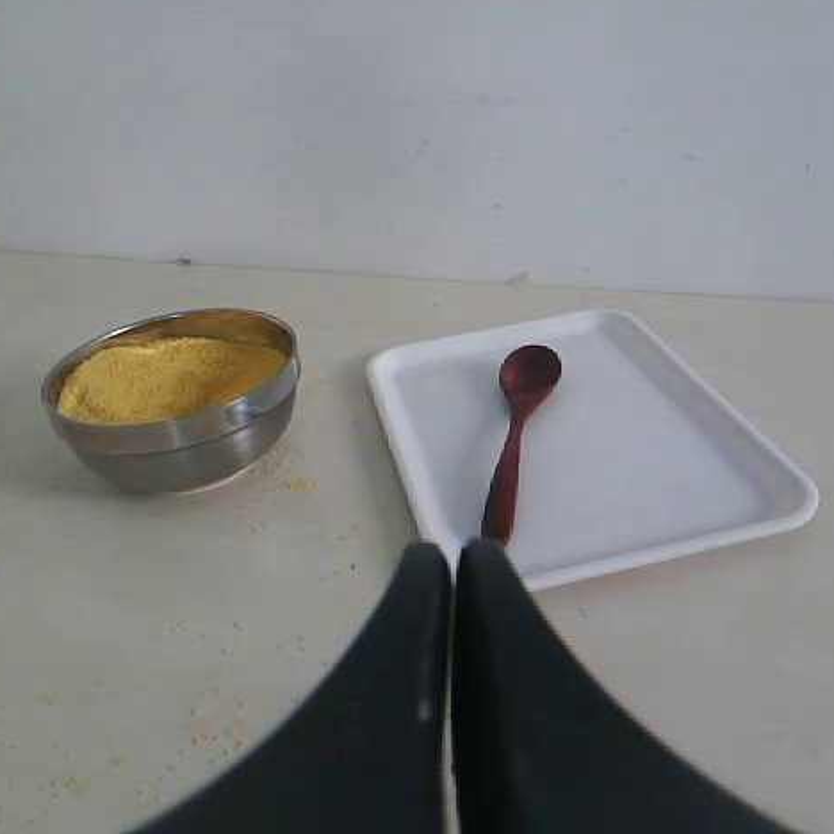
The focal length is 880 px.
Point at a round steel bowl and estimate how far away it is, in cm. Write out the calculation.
Location: (189, 451)
Edge pixels: (65, 440), (298, 362)
Span in the image = sqrt((298 - 65)^2 + (440 - 362)^2) = 246 px
Actual span ≈ 12.5 cm
Depth = focal length * actual span / span in the image = 880 * 12.5 / 246 = 44.7 cm
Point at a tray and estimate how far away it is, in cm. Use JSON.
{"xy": [645, 469], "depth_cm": 48.2}
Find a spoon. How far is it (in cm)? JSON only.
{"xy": [530, 369], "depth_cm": 56.2}
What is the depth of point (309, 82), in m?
0.679
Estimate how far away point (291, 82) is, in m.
0.684
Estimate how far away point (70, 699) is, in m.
0.376
